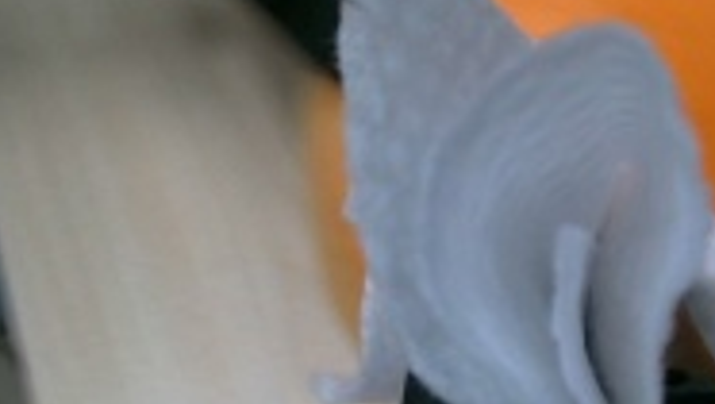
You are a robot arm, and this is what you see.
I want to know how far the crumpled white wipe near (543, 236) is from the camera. ~8.1 centimeters
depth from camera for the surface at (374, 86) ~8.8 centimeters
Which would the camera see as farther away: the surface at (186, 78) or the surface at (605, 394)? The surface at (186, 78)
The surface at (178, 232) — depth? ~23.6 centimeters
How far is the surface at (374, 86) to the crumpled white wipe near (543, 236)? ~2.3 centimeters
